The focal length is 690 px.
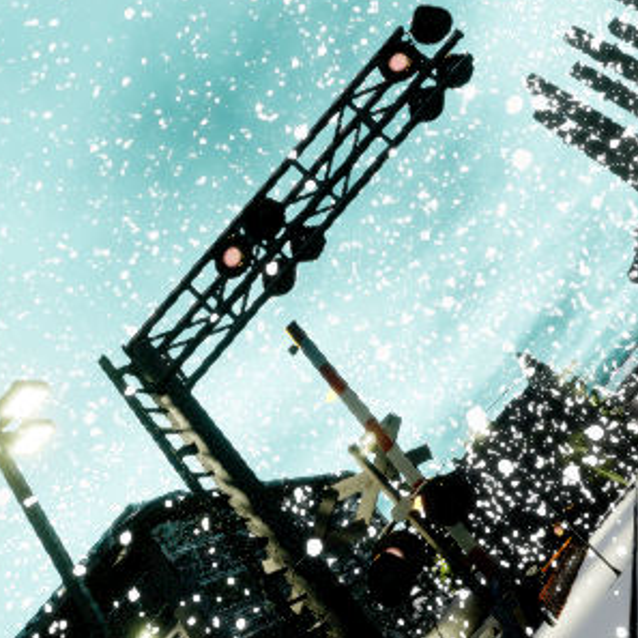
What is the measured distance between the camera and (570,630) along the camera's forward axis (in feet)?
73.0

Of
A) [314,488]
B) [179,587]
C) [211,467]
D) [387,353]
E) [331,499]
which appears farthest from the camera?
[314,488]

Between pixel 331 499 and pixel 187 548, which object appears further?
pixel 187 548

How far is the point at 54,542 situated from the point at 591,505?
197 ft

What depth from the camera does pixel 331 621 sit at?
10.4 metres

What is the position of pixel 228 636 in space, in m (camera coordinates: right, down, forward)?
(-3.35, 11.94, 29.88)

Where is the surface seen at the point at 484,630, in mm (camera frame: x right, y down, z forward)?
(7909, 14105, 34954)

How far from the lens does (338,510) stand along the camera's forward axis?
48267 millimetres

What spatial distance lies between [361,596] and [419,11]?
3653 centimetres

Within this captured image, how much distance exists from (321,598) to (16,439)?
6.73m

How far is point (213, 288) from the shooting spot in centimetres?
1264

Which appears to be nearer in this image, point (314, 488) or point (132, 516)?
point (132, 516)

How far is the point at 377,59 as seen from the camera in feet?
36.3

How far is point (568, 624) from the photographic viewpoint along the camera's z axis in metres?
24.1

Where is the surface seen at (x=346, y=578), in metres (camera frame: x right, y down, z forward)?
(1.75, 13.86, 41.43)

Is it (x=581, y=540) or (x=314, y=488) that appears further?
(x=314, y=488)

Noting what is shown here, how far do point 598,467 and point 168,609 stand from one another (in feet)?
153

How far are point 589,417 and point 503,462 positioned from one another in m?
64.6

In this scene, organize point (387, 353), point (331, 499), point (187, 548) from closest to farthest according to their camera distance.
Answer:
point (387, 353), point (331, 499), point (187, 548)

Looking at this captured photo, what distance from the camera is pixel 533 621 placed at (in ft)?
118

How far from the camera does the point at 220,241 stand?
36.2ft

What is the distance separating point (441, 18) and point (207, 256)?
18.3ft

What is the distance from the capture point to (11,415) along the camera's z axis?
13.1m
